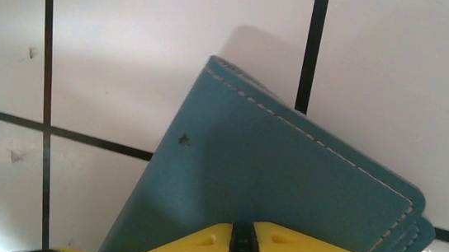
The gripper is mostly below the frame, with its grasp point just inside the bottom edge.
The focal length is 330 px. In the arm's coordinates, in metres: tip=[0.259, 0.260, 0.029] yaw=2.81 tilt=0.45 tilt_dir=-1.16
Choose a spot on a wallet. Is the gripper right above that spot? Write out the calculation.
Wallet: at (238, 157)
Going straight down, the gripper lands at: (246, 238)
Error right in the picture ≈ -0.001 m
Error up in the picture ≈ 0.024 m
Picture right, in the arm's axes = (cos(yaw), sin(yaw)) = (cos(2.81), sin(2.81)) = (-0.946, 0.326)
Picture up, in the arm's axes = (-sin(yaw), cos(yaw)) = (-0.326, -0.946)
Move = error right · picture right + error up · picture up = -0.001 · (-0.946, 0.326) + 0.024 · (-0.326, -0.946) = (-0.007, -0.023) m
New position = tip + move = (0.259, 0.260) + (-0.007, -0.023) = (0.252, 0.237) m
Distance to move = √((-0.007)² + (-0.023)²) = 0.024 m
Lined up (within 0.02 m)? 0.024 ≥ 0.02, so no
